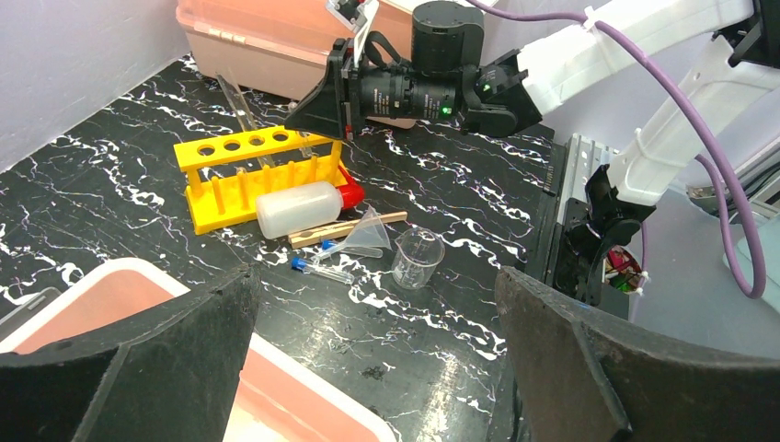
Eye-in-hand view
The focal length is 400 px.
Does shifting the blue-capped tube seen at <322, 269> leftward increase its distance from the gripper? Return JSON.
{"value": true}
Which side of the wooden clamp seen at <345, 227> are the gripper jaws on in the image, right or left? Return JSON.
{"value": "right"}
